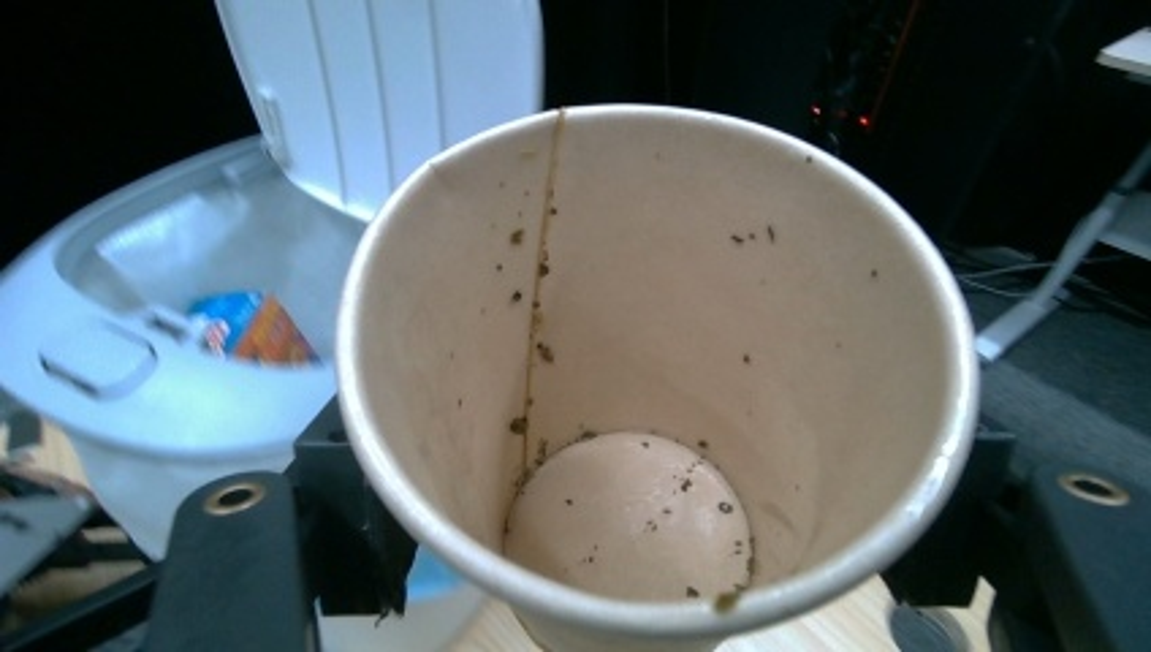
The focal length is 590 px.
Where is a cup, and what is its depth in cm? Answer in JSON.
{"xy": [658, 368], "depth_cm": 11.0}
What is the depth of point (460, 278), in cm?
8.3
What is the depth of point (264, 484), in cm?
6.5
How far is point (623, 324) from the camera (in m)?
0.10
